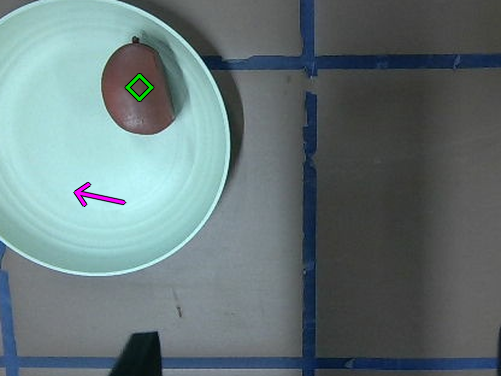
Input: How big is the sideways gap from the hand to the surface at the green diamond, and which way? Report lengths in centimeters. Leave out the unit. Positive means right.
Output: -10.8
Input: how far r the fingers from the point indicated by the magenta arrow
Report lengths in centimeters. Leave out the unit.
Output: 31.2
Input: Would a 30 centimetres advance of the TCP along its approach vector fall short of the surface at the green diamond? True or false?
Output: False.
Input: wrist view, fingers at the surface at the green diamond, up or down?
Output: up
